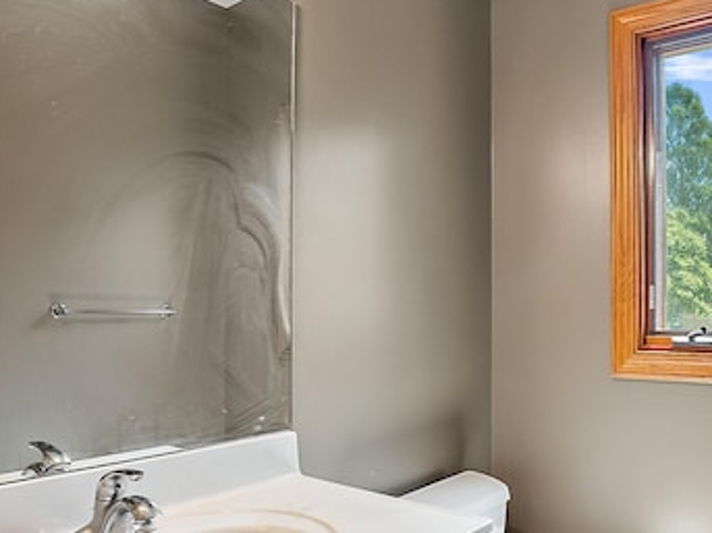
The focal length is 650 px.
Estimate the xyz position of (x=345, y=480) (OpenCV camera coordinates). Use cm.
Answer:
(-2, 53, 157)

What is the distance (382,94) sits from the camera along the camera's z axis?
1743 millimetres

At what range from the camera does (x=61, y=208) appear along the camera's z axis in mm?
1196

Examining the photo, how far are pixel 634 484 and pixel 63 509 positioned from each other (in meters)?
1.41

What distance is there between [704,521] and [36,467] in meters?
1.55

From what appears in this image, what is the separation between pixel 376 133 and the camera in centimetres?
172

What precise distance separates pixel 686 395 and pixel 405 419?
0.77 meters

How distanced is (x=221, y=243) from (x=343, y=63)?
56 centimetres

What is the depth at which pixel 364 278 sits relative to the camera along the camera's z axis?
1666 mm

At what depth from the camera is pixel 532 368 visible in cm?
195

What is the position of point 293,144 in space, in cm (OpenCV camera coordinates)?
(-13, -27, 153)

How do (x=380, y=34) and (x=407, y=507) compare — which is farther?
(x=380, y=34)

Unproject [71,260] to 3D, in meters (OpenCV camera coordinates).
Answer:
(-0.47, 0.00, 1.20)

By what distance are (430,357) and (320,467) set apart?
0.47 metres

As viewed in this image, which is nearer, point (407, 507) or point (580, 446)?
point (407, 507)

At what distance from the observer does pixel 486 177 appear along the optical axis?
2.06m

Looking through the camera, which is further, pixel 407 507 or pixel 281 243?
pixel 281 243

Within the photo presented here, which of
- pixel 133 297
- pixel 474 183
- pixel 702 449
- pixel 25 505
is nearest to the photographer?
pixel 25 505

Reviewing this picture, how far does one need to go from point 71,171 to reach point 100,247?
134mm

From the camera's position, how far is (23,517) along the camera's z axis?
3.50 feet

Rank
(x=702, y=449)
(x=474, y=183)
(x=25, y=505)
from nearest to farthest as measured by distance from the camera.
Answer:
1. (x=25, y=505)
2. (x=702, y=449)
3. (x=474, y=183)

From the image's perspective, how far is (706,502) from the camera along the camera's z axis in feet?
5.11

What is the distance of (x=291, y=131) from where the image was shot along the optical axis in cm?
152
